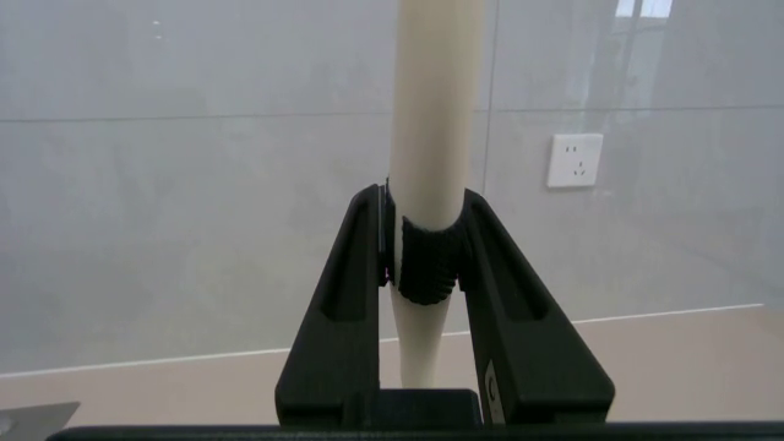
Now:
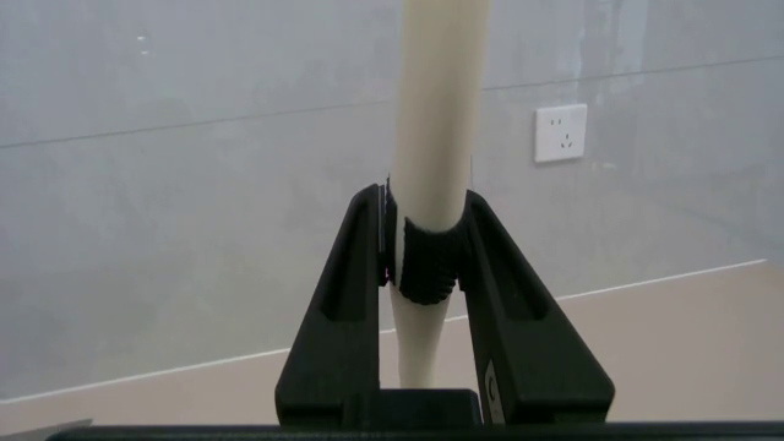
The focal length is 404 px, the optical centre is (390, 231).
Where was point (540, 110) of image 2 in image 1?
[557, 137]
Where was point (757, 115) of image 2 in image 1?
[766, 160]
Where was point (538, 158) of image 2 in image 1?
[550, 183]
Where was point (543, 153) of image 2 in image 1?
[555, 179]
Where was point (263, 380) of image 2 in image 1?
[263, 378]
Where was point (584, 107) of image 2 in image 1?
[600, 137]
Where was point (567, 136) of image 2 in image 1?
[581, 164]
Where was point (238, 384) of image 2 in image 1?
[231, 380]
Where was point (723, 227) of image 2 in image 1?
[724, 267]
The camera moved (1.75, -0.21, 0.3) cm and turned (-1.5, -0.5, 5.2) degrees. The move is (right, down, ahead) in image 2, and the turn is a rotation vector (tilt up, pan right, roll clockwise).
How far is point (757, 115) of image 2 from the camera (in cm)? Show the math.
In image 1: (766, 160)
Lens distortion: small
Corrected for the turn = (766, 160) rotated by (1.5, 0.5, -5.2) degrees = (766, 114)
Shift in x = 766 − 757 = 9 px, too small to triangulate
Depth ≈ 71.3 cm
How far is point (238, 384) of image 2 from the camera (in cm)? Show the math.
In image 1: (231, 380)
Lens distortion: small
Corrected for the turn = (231, 380) rotated by (1.5, 0.5, -5.2) degrees = (250, 381)
Shift in x = 250 − 238 = 12 px
Pixels from centre = 250 − 390 = -140 px
Depth = (focal length × move right − pixels from centre × move ahead) / shift = (404 × 1.75 − (-140) × 0.3) / 12 = (707 − (-42)) / 12 = 749 / 12 = 62.4 cm
